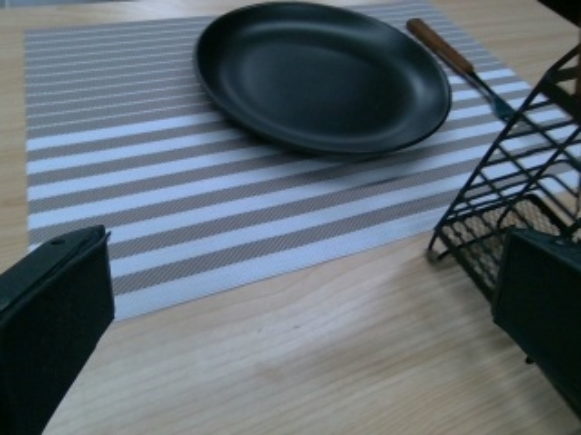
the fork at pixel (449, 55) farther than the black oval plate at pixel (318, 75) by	5.3cm
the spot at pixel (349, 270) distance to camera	23.8cm
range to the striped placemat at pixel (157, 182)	25.5cm
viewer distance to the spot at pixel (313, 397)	19.1cm
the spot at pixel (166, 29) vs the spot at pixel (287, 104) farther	the spot at pixel (166, 29)
